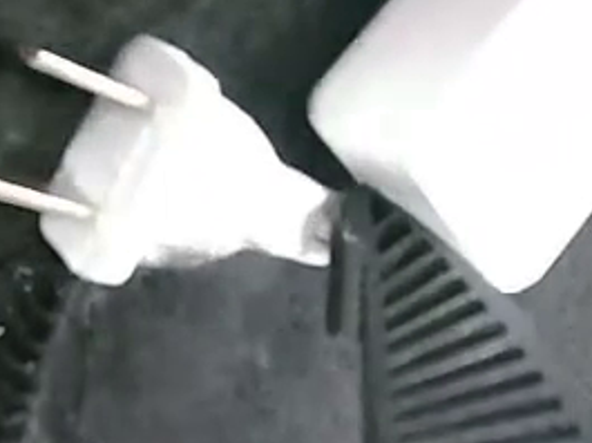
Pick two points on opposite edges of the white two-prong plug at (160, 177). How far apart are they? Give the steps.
Real size ≈ 2.4 cm
Edge pixels: (81, 276), (224, 99)
Apparent size = √((224 - 81)² + (276 - 99)²) = 228 px
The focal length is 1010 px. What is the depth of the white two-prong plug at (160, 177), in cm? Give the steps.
Depth = focal length · real size / apparent size = 1010 · 2.4 / 228 = 10.6 cm
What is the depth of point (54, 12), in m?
0.101
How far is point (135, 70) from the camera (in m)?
0.105
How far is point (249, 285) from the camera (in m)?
0.132
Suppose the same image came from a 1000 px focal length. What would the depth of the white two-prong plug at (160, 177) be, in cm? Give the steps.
Depth = focal length · real size / apparent size = 1000 · 2.4 / 228 = 10.5 cm
